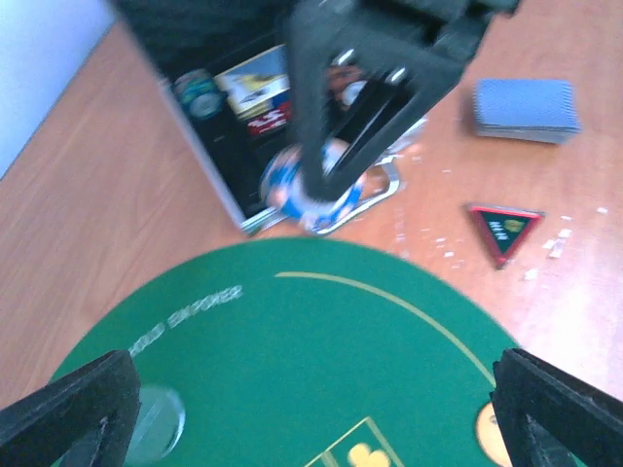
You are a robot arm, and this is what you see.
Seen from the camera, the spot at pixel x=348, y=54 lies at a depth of 13.6 cm.
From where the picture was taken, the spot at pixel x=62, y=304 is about 38.2 cm away.
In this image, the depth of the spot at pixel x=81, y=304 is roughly 37.9 cm.
